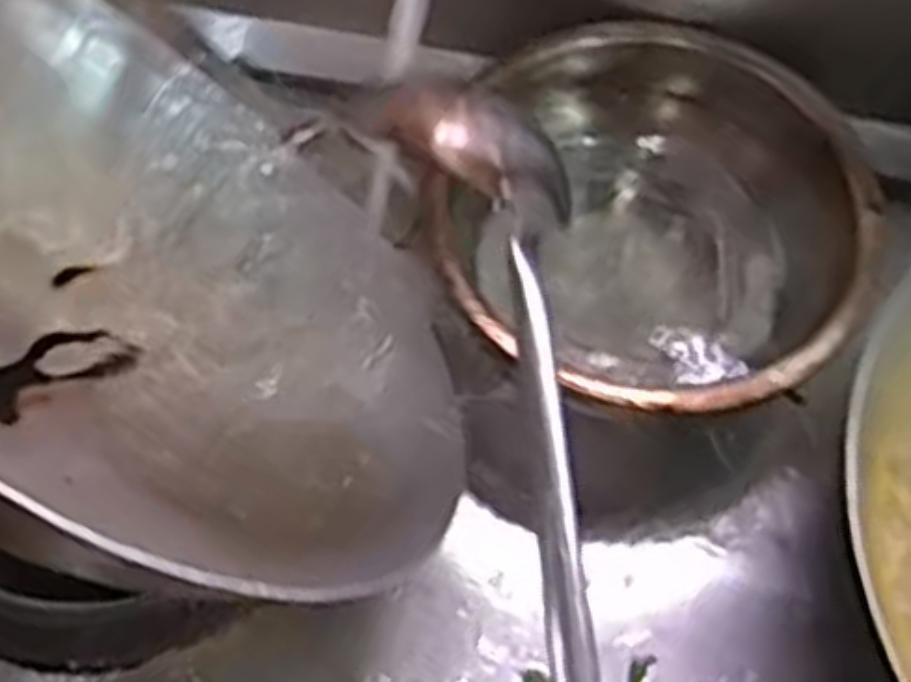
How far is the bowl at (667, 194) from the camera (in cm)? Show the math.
Opposite edges: (425, 217), (882, 217)
Real size ≈ 31.3 cm
Size in the image = 882 - 425 = 457 px
Focal length ≈ 1330 px
Depth = focal length * real size / size in the image = 1330 * 31.3 / 457 = 91.1 cm
